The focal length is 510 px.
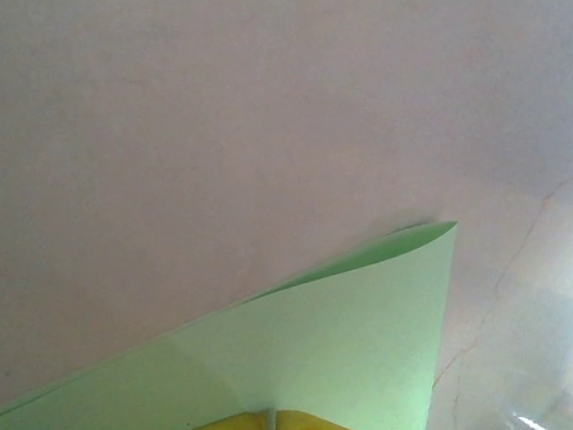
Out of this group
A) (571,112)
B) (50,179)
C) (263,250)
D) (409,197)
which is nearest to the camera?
(50,179)

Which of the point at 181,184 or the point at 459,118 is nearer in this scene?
the point at 181,184

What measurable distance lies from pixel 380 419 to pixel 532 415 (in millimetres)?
125

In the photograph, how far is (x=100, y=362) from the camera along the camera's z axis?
0.212 ft

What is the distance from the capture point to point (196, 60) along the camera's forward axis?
0.205 feet

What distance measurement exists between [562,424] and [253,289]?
24.4 cm

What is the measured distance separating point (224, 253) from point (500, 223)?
3.45 inches

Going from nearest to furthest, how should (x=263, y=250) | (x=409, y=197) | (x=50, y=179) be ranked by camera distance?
1. (x=50, y=179)
2. (x=263, y=250)
3. (x=409, y=197)

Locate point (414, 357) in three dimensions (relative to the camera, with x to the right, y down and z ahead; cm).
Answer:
(3.1, 3.5, 12.3)

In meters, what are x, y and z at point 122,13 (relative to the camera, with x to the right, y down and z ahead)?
(-0.018, -0.022, 0.055)

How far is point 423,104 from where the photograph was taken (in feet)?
0.315

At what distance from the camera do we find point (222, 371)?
8.0cm

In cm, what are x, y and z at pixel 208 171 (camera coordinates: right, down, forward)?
(-1.1, -0.6, 6.8)

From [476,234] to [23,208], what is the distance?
10.4 centimetres

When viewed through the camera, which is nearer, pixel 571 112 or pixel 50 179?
pixel 50 179

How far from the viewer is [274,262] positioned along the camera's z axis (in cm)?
8.1

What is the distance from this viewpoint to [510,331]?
163mm

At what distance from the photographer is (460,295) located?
13.0 cm

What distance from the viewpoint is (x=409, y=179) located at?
0.100m

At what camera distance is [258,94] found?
0.070m

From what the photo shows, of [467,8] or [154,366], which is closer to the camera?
[154,366]

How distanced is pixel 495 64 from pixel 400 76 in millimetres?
32
